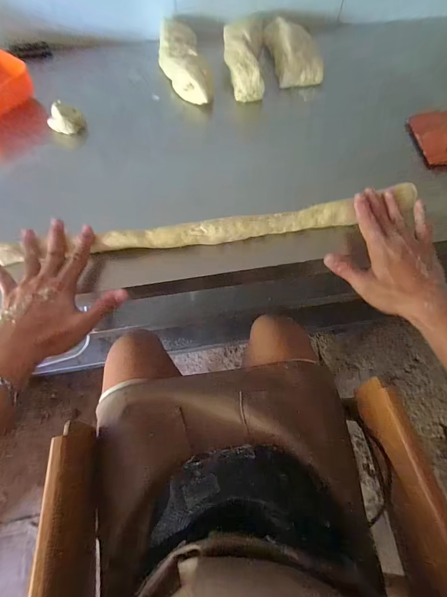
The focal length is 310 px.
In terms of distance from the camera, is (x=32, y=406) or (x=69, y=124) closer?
(x=69, y=124)

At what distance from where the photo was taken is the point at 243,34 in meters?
0.583

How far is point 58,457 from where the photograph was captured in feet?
1.450

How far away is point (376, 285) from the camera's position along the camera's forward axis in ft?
1.282

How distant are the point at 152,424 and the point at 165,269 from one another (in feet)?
0.866

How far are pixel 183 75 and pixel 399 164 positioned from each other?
458 mm

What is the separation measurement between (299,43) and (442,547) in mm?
830

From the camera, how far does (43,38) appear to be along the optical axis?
65.4cm

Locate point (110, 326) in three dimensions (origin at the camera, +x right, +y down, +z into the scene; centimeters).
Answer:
(-30.0, 7.4, 81.7)

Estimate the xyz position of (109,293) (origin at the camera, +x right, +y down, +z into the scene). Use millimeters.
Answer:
(-143, -6, 386)

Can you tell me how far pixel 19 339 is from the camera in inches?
13.16

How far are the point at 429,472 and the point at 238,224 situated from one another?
1.167 metres

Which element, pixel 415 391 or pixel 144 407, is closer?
pixel 144 407

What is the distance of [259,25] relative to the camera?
2.059 ft

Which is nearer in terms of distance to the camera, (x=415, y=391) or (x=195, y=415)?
(x=195, y=415)

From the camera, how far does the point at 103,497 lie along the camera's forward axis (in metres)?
0.477

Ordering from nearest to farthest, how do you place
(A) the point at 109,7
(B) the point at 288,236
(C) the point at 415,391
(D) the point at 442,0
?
(B) the point at 288,236 < (A) the point at 109,7 < (C) the point at 415,391 < (D) the point at 442,0

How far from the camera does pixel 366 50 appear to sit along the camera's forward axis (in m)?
0.609

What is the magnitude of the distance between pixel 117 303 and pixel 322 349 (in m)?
0.994

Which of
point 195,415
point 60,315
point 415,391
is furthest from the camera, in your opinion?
point 415,391

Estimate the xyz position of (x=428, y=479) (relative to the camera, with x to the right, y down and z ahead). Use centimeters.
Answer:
(70.5, 62.1, 105.6)

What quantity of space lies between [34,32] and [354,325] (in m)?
1.233

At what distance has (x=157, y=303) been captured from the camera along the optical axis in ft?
3.103
